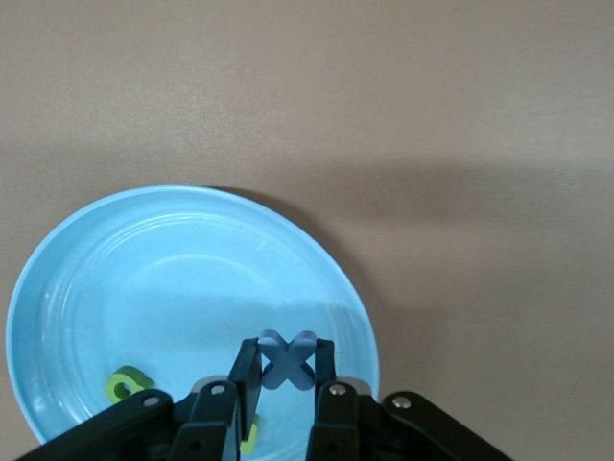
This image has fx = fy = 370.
**Question:** Is point (412, 136) out past 30 cm from the camera?
**Answer:** No

**Question:** I want to know how far point (134, 138) is from the camera. Measure in centimeters. Tell me briefly.
**Answer:** Close to 19.8 cm.

**Question:** Find the distance between point (54, 16) and the camera. Measure in centimeters. Tell me briefly.
**Answer:** Estimated at 18.8 cm.

**Question:** Tell me how far it is between the blue plate near (144, 279) and point (570, 430). Measure in centimeters. Tell me briefly.
**Answer:** Just about 26.3 cm.

**Question:** Guess how far point (524, 258) is from the lens. Measure in centimeters. Tell me briefly.
**Answer:** 19.9 cm from the camera.

**Question:** Taking depth into account, what's the distance between point (134, 138) and point (412, 136)? Measure in centimeters. Tell me briefly.
**Answer:** They're about 14.6 cm apart.

